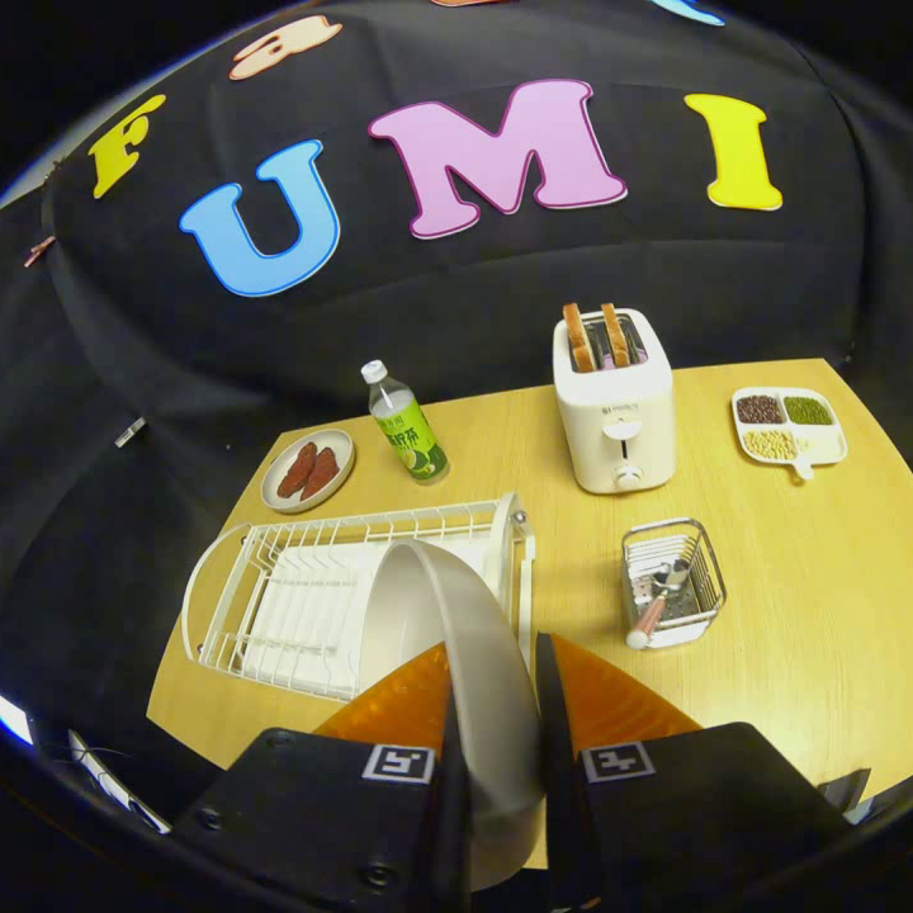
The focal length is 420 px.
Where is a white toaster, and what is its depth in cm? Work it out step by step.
Position in the image: (615, 401)
Endpoints: (560, 410), (672, 392)
Size in the image = √((672 − 560)² + (410 − 392)²) = 113 px
Actual size ≈ 11.1 cm
Depth = focal length × actual size ÷ size in the image = 420 × 11.1 ÷ 113 = 41.3 cm
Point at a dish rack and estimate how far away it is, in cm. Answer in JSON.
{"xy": [282, 638], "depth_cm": 42.4}
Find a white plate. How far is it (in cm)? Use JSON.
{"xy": [332, 439], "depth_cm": 69.2}
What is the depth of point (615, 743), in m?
0.070
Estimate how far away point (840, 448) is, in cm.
41.2
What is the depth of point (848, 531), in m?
0.342
